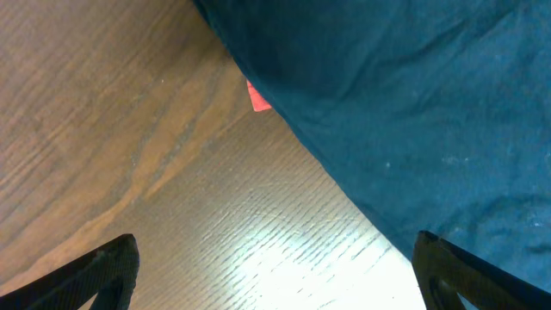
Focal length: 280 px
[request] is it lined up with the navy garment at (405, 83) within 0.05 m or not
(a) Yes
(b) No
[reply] b
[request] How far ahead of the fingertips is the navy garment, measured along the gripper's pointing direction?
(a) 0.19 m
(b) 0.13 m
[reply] b
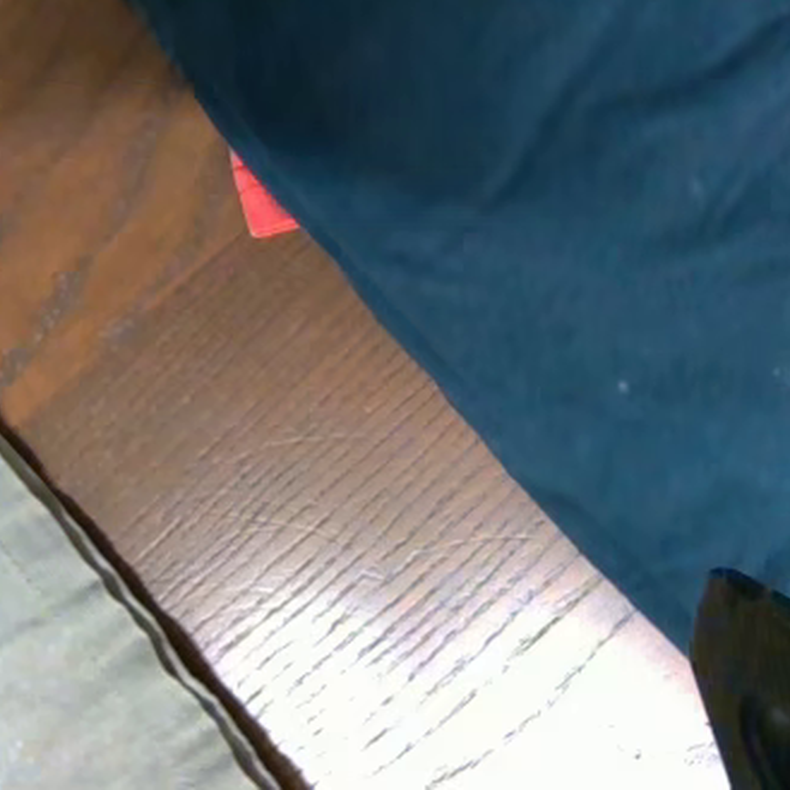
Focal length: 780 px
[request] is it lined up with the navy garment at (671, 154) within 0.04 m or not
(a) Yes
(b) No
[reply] b
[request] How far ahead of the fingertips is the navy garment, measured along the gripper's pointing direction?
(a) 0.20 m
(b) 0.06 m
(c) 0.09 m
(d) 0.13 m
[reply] d
